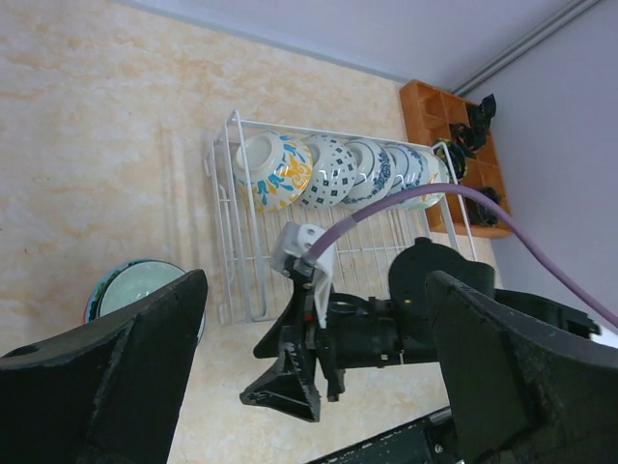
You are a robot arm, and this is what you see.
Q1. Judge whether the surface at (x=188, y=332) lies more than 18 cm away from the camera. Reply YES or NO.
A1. NO.

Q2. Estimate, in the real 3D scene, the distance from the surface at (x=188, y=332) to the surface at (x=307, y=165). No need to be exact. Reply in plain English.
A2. approx 39 cm

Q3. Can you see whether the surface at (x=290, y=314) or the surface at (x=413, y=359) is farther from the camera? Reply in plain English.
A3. The surface at (x=290, y=314), it's more distant.

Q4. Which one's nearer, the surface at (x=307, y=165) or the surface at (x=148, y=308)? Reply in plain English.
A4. The surface at (x=148, y=308) is in front.

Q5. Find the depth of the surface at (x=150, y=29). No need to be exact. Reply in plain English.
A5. 59 cm from the camera.

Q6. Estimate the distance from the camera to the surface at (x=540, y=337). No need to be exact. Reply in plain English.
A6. The depth is 8 cm.

